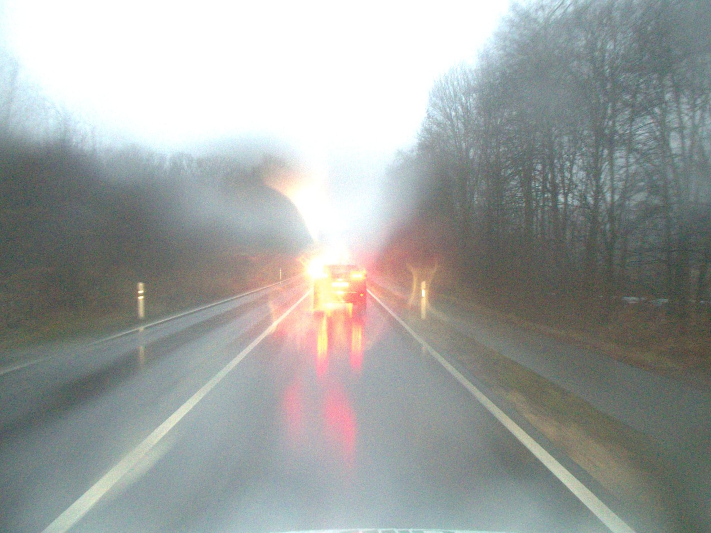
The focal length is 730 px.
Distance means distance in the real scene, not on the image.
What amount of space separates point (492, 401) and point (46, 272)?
27.5 metres

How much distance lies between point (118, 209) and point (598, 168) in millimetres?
23662

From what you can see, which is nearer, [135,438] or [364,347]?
[135,438]

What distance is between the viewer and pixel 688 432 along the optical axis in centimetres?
747

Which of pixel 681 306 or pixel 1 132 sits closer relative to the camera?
pixel 681 306

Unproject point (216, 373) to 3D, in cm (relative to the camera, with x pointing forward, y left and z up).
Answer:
(968, 186, -136)

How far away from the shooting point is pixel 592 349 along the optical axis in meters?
14.9

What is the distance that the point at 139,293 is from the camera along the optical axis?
2082cm

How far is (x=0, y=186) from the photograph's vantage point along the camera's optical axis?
2838 cm

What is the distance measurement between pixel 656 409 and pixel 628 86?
10.7 m

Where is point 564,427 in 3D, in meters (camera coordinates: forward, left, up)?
(7.11, -2.05, -1.51)

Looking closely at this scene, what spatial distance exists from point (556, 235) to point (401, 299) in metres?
13.9

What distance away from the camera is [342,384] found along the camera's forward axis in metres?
22.5

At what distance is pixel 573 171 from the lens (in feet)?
103

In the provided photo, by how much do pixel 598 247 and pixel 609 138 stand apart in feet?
34.3

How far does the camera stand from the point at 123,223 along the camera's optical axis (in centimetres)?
3825

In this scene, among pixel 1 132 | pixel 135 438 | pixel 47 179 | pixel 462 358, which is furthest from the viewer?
pixel 47 179

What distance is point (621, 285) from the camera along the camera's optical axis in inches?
1026

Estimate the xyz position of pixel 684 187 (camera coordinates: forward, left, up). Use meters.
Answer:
(20.67, -9.42, 2.15)

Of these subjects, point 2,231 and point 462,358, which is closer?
point 462,358

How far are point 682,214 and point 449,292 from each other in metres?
7.38

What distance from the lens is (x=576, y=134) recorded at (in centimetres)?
3369

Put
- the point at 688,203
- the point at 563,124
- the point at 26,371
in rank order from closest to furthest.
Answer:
the point at 26,371, the point at 688,203, the point at 563,124
